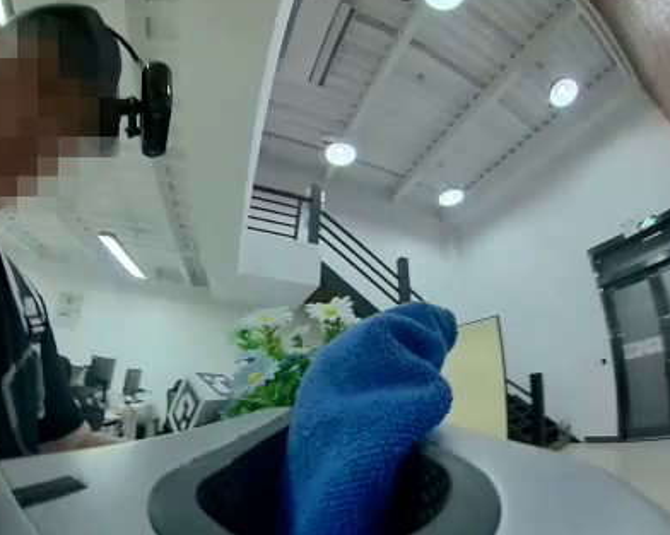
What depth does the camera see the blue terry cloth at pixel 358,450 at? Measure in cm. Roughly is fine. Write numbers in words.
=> seven centimetres
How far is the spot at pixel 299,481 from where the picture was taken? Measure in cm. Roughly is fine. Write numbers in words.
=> seven centimetres
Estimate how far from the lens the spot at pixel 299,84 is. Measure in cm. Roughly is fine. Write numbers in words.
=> four hundred four centimetres
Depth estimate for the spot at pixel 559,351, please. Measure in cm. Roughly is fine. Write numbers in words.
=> three hundred sixty-four centimetres
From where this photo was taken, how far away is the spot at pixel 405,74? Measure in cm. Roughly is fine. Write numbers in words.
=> three hundred ninety-one centimetres
